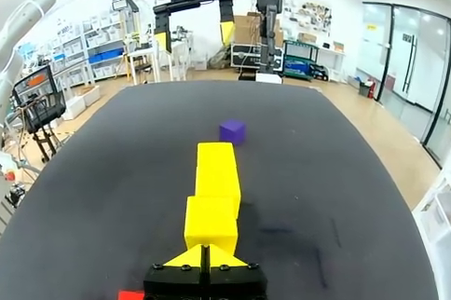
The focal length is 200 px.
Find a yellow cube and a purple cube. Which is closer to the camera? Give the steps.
Yellow cube: at (210, 223), depth ≈ 11.2 cm
Purple cube: at (232, 129), depth ≈ 30.5 cm
Depths: 11.2 < 30.5
Closer to the camera: yellow cube
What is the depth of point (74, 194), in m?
0.246
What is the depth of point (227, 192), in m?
0.130
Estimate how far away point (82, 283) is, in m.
0.152
